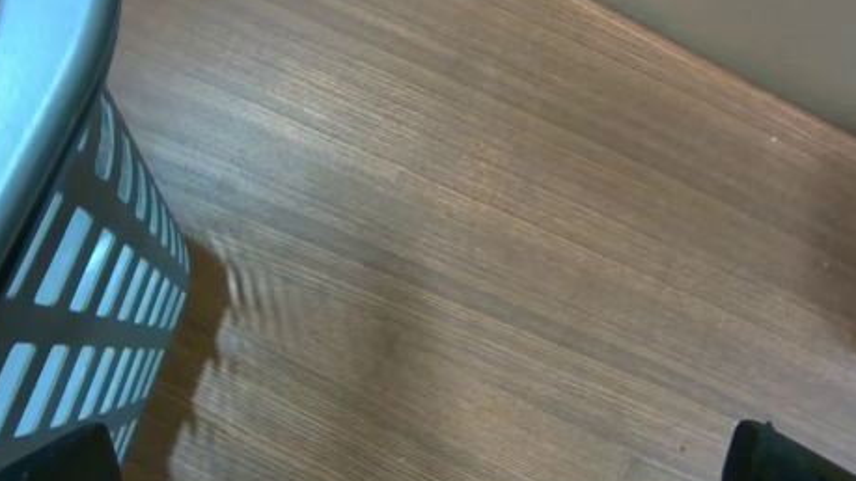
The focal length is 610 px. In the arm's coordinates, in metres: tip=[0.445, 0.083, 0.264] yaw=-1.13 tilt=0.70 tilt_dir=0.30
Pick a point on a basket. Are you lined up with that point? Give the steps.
Basket: at (6, 248)
Where the gripper would land if lowered straight down: (367, 407)
Gap right in the picture ≈ -0.065 m
Gap up in the picture ≈ 0.031 m
Picture right, in the arm's axes = (cos(yaw), sin(yaw)) = (cos(-1.13), sin(-1.13)) = (0.427, -0.904)
Picture up, in the arm's axes = (-sin(yaw), cos(yaw)) = (0.904, 0.427)
Move = gap right · picture right + gap up · picture up = -0.065 · (0.427, -0.904) + 0.031 · (0.904, 0.427) = (0.000, 0.072) m
Target = tip + move = (0.445, 0.083) + (0.000, 0.072) = (0.445, 0.155) m
Distance to move = √(0.000² + 0.072²) = 0.072 m
Lined up (within 0.02 m)? 0.072 ≥ 0.02, so no
